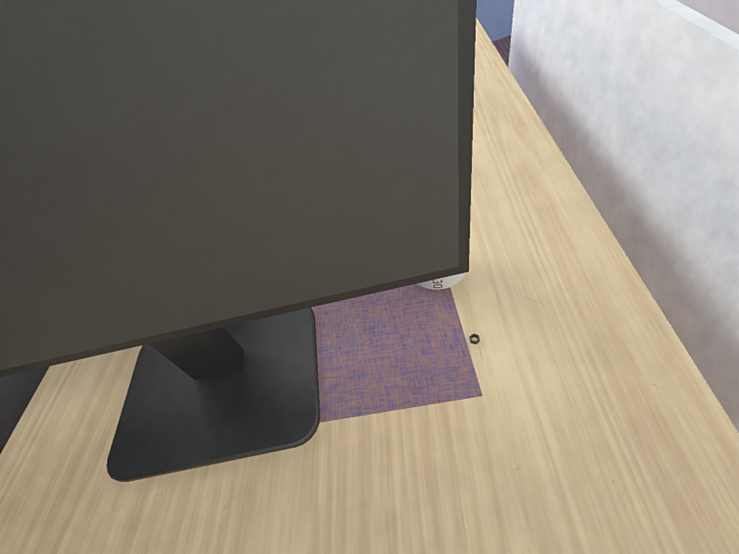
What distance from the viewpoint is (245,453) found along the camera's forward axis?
35.6 cm

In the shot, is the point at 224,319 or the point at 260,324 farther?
the point at 260,324

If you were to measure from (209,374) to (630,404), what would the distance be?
1.350ft

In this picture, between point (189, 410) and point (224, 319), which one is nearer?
point (224, 319)

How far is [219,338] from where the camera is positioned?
378 mm

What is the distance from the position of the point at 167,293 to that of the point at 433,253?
0.687ft

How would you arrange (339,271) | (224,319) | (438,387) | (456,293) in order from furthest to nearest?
(456,293) → (438,387) → (224,319) → (339,271)

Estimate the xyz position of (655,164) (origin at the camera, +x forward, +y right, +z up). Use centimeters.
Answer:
(56.8, 43.1, 16.9)

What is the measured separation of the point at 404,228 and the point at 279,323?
0.764 ft

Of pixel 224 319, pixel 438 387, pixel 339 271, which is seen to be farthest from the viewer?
pixel 438 387

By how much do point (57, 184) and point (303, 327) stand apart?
267mm

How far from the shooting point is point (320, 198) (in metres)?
0.245

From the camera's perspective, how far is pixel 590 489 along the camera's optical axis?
29.7 cm

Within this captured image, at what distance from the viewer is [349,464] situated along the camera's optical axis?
1.121 feet

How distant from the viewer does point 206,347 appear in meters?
0.372

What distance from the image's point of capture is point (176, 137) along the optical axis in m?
0.202

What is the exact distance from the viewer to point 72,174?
209 millimetres

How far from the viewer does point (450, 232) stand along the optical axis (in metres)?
0.284

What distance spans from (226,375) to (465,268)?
28.0 cm

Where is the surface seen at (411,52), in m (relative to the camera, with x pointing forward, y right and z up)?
(0.186, 0.021, 0.111)

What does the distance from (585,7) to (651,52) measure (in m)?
0.239

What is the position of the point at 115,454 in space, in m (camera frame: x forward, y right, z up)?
(0.378, -0.254, -0.178)

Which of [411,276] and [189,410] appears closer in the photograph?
[411,276]
